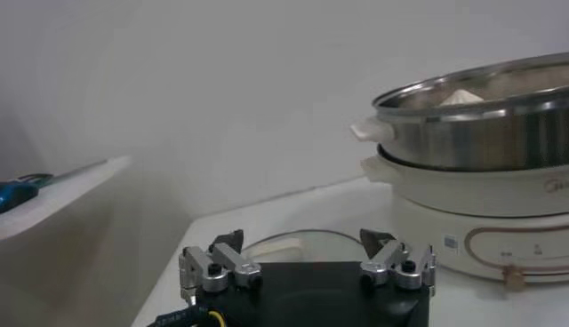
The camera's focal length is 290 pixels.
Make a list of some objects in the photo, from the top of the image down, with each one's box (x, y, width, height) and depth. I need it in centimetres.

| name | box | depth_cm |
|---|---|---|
| stainless steel steamer pot | [352, 53, 217, 118] | 26.8 |
| white electric cooker | [352, 53, 217, 235] | 29.7 |
| blue handled tool | [0, 160, 107, 54] | 40.5 |

